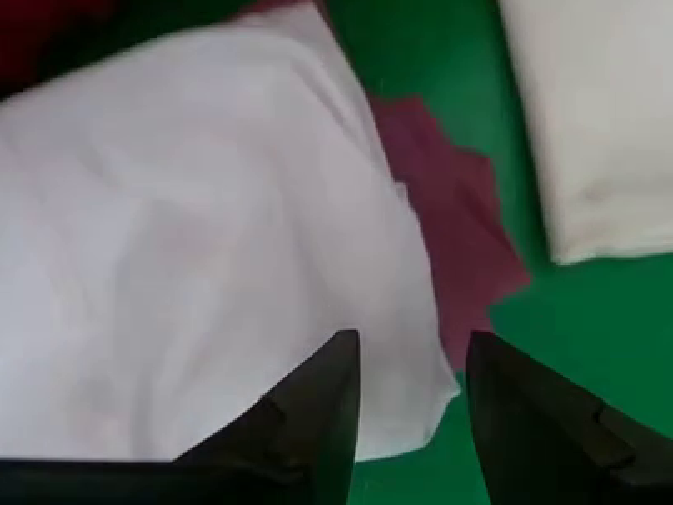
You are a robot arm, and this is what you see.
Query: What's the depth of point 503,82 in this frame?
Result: Maybe 0.169 m.
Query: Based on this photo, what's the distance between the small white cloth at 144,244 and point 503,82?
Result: Straight line: 0.118 m.
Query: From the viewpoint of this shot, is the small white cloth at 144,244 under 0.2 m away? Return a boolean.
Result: True
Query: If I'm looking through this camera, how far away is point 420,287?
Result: Close to 0.137 m.
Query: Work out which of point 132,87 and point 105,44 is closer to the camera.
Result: Point 132,87, it seems.
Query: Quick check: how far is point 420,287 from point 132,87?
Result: Just about 0.087 m.
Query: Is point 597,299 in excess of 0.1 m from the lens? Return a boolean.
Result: True
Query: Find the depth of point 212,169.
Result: About 0.132 m.
